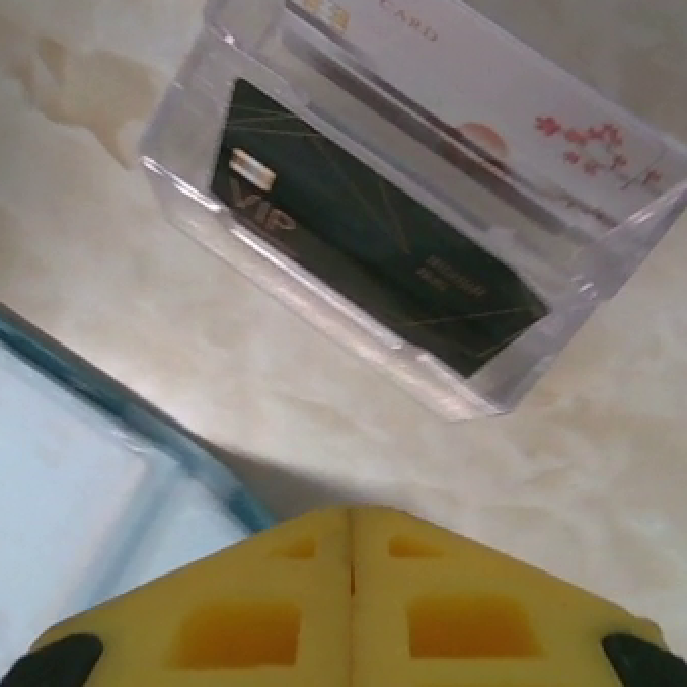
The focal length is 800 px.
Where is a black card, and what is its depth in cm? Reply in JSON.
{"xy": [382, 238], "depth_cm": 18.6}
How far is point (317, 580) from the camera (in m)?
0.07
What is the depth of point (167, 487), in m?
0.23
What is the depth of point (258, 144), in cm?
18.6
